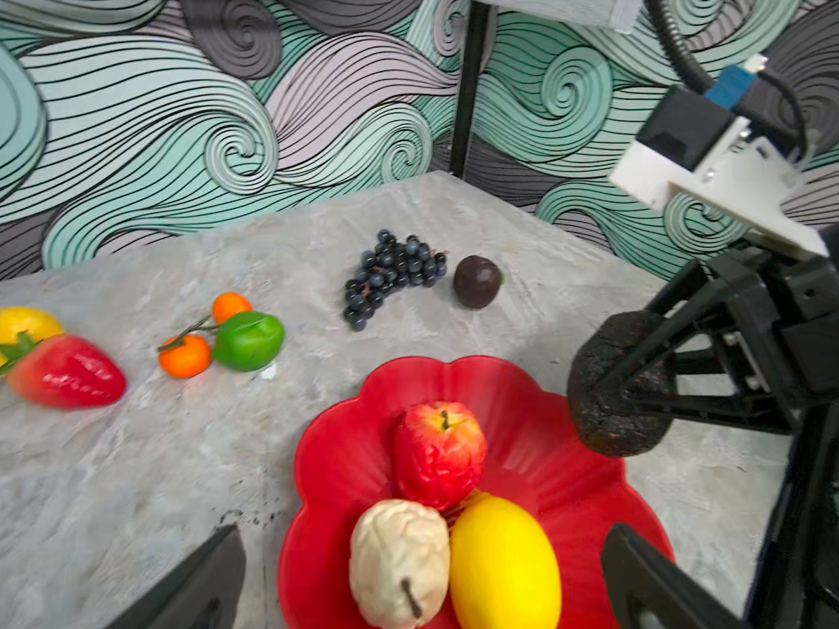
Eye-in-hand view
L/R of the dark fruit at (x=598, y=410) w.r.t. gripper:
right
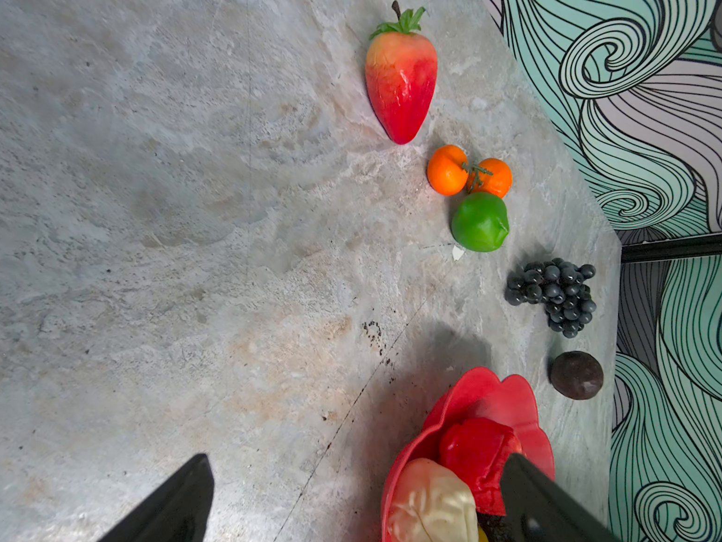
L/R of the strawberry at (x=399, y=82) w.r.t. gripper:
right
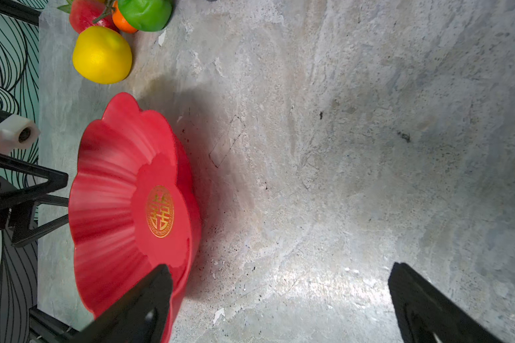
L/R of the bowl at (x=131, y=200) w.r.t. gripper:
left
